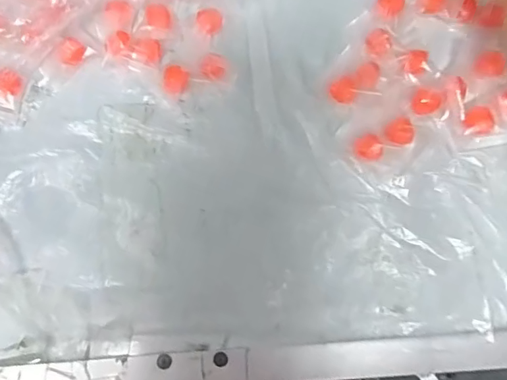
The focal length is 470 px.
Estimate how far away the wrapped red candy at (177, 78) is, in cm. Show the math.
Edges: (176, 64), (176, 94)
Actual span ≈ 2.3 cm
Apparent span = 94 − 64 = 30 px
Distance = focal length × actual span / apparent span = 470 × 2.3 / 30 = 36.0 cm
